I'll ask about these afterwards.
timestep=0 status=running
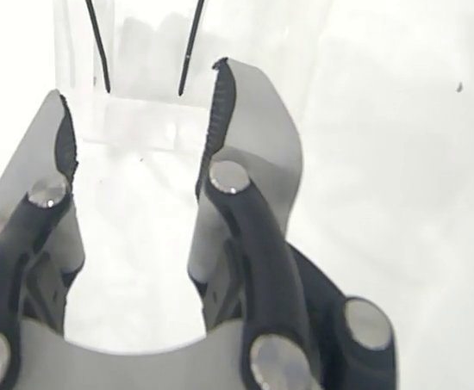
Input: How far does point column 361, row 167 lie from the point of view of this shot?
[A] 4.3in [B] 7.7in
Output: B
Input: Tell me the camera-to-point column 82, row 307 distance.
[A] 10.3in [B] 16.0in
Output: A
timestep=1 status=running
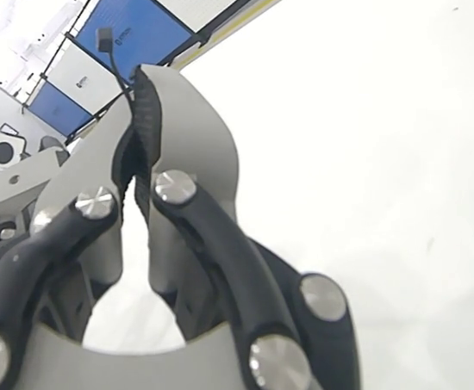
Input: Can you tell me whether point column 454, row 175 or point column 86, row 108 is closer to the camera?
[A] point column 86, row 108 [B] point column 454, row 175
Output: B
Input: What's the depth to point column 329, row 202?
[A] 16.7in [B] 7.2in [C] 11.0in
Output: C
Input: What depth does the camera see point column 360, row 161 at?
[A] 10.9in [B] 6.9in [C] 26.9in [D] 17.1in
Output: A
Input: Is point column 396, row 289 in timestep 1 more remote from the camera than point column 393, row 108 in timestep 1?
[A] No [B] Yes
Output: A
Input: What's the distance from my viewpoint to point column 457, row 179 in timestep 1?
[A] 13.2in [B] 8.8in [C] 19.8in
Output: B
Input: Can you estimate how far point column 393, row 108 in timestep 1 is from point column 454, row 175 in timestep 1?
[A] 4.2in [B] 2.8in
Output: B
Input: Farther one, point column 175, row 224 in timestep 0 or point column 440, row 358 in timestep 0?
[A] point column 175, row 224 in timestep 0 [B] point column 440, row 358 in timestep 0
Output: B
